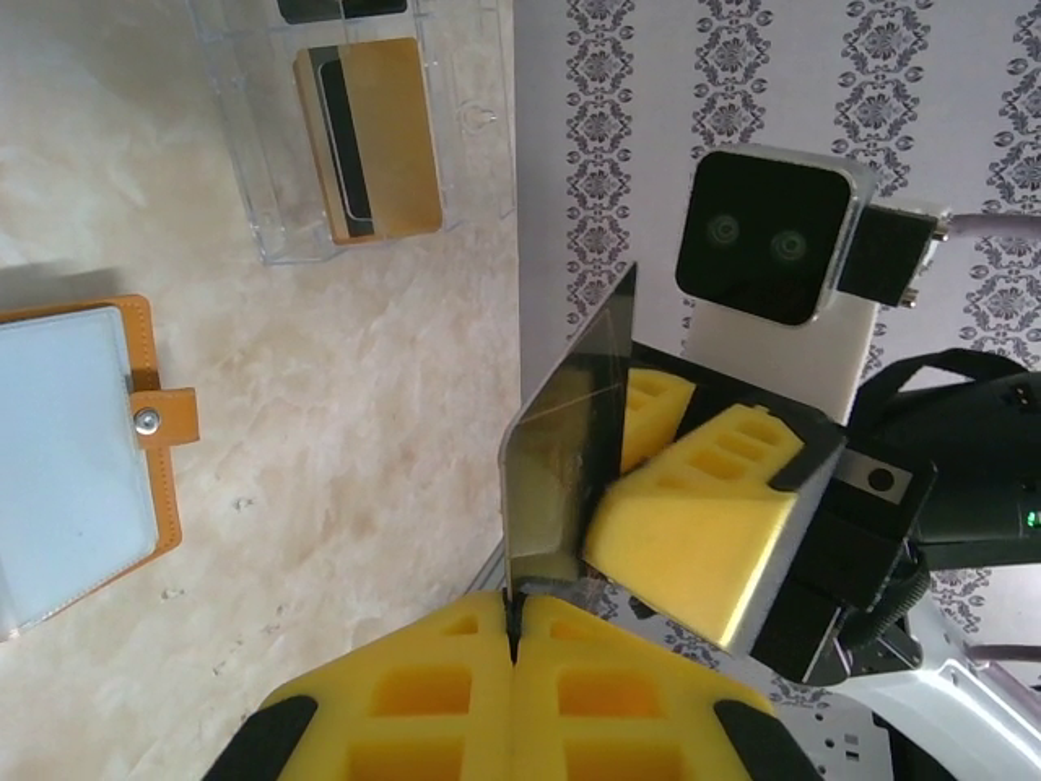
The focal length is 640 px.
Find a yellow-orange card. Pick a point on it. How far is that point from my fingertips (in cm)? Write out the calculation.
Where the fingertips would meet: at (515, 629), depth ~ 9.4 cm
Yellow-orange card: at (391, 140), depth ~ 30.4 cm
Forward = object depth - fingertip depth = 30.4 - 9.4 = 21.0 cm
Right of the fingertips ~ -5.7 cm
Down from the fingertips ~ -15.6 cm
Distance = sqrt(forward**2 + right**2 + down**2) = sqrt(21.0**2 + (-5.7)**2 + (-15.6)**2) = 26.8 cm
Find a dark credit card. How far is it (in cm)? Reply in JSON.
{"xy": [570, 456], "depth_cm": 10.2}
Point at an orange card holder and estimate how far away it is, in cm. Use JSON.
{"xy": [165, 498], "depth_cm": 24.7}
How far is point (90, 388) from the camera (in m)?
0.213
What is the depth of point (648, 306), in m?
0.717
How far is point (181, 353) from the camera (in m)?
0.269
